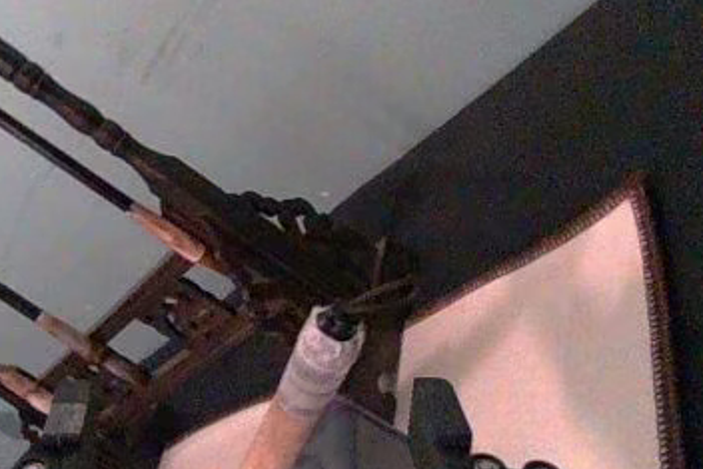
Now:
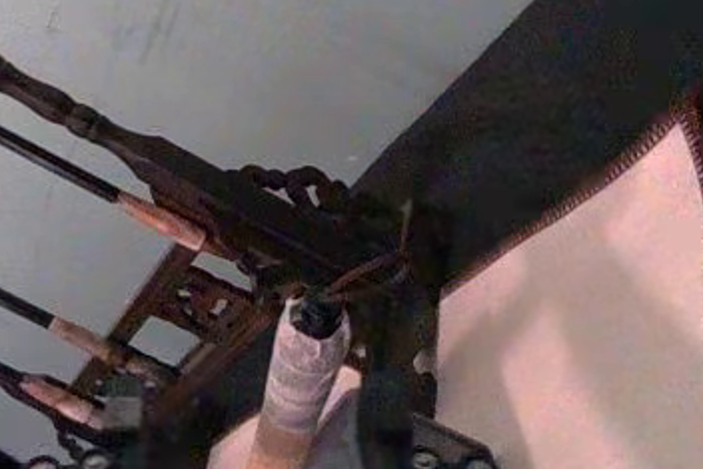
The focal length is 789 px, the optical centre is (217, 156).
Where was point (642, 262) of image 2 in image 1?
[588, 310]
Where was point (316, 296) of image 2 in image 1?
[339, 306]
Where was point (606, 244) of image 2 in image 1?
[556, 295]
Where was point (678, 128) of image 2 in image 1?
[627, 202]
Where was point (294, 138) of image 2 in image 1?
[273, 168]
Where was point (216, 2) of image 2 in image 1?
[221, 37]
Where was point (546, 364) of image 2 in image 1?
[498, 390]
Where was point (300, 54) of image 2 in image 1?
[292, 94]
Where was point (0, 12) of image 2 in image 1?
[14, 20]
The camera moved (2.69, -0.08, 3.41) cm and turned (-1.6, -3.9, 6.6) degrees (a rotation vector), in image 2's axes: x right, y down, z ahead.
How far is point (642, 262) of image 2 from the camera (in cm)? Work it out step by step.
Match in image 1: (588, 310)
Lens distortion: small
Without the rotation = (588, 310) rotated by (1.6, 3.9, -6.6) degrees = (669, 244)
Shift in x = 669 − 642 = 27 px
Pixels from centre = 669 − 217 = 452 px
Depth = (focal length × move right − pixels from centre × move ahead) ÷ shift = (789 × 2.69 − 452 × 3.41) ÷ 27 = (2122.41 − 1541.32) ÷ 27 = 581.09 ÷ 27 = 21.5 cm
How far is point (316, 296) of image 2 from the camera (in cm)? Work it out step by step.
Match in image 1: (339, 306)
Lens distortion: small
Without the rotation = (339, 306) rotated by (1.6, 3.9, -6.6) degrees = (409, 267)
Shift in x = 409 − 316 = 93 px
Pixels from centre = 409 − 217 = 192 px
Depth = (focal length × move right − pixels from centre × move ahead) ÷ shift = (789 × 2.69 − 192 × 3.41) ÷ 93 = (2122.41 − 654.72) ÷ 93 = 1467.69 ÷ 93 = 15.8 cm
